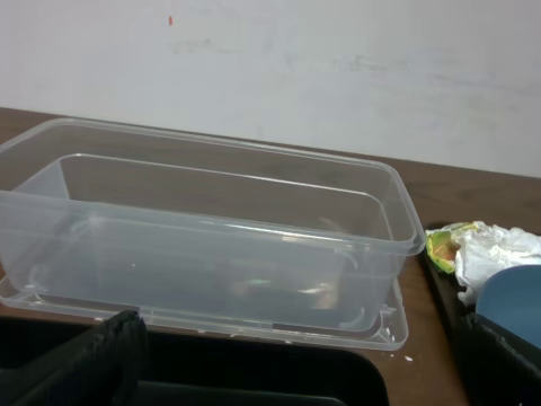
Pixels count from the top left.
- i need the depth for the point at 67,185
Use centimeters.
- The point at 67,185 appears at a camera distance of 36.1 cm.
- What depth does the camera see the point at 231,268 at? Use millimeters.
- Looking through the camera, the point at 231,268 is about 264 mm away.
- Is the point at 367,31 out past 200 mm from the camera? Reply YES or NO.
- YES
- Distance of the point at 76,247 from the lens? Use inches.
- From the viewpoint of this photo, the point at 76,247 is 10.6 in away.
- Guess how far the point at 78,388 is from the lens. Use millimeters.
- The point at 78,388 sits 70 mm from the camera.
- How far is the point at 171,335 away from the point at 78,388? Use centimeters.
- A string stretched from the point at 171,335 to the point at 78,388 would measure 17.3 cm.
